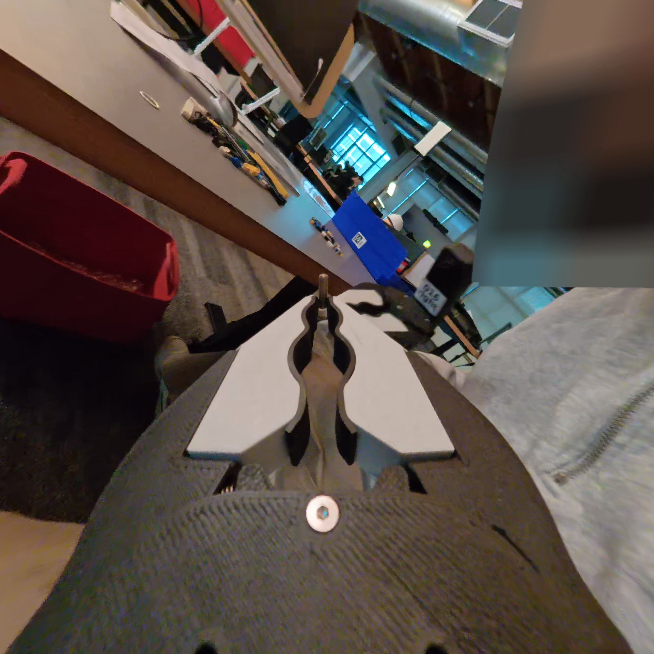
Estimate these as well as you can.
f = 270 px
(1) Report the depth value at the blue box at (x=368, y=240). In cm, please. Just the number.
Solution: 73.2
(2) how about the red bin at (x=81, y=247), is it farther than 30 cm from the camera
Solution: yes
(3) So how far away from us is the grey table at (x=106, y=81) in this picture (cm)? Just the number.
Solution: 20.7
